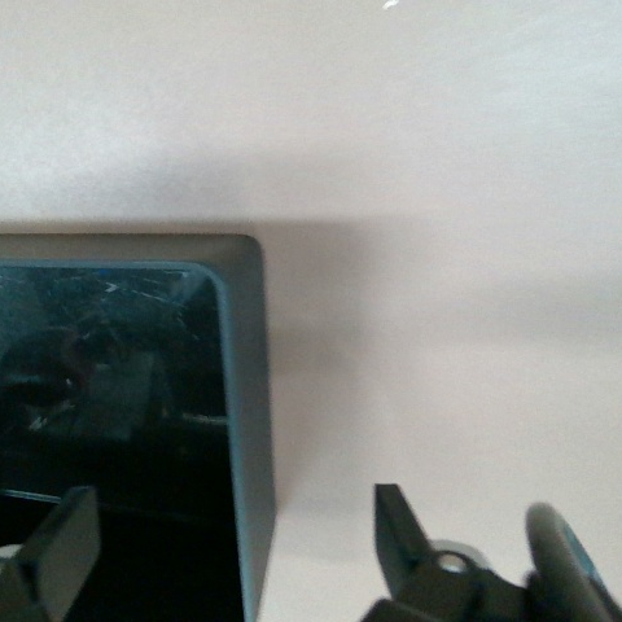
### distance camera the box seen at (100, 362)
Use cm. Number only.
34.0

### Where does the box sit, left or right, with respect to the gripper?
left

### What's the gripper-frame vertical offset between the gripper's line and the box (cm)? Number only. Use signs: + is up.
0.6

